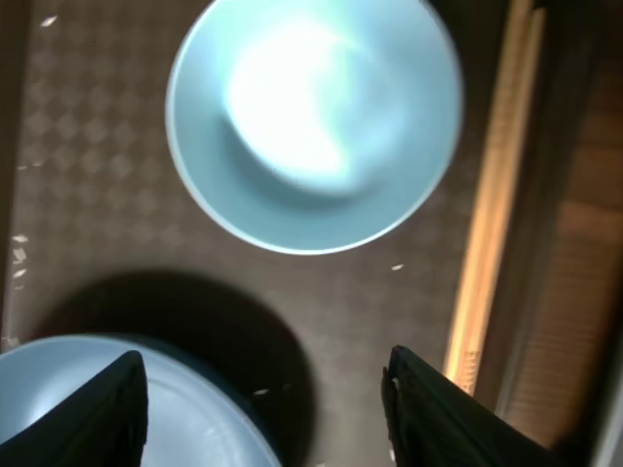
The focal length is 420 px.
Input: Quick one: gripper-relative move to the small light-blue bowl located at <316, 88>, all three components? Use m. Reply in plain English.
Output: The fingertips need to go 0.029 meters right, 0.048 meters up and 0.157 meters forward.
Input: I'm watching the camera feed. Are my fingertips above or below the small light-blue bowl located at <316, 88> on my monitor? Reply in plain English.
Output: The fingertips appear below the small light-blue bowl located at <316, 88> in the picture.
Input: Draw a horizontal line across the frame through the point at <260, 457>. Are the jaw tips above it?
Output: Yes.
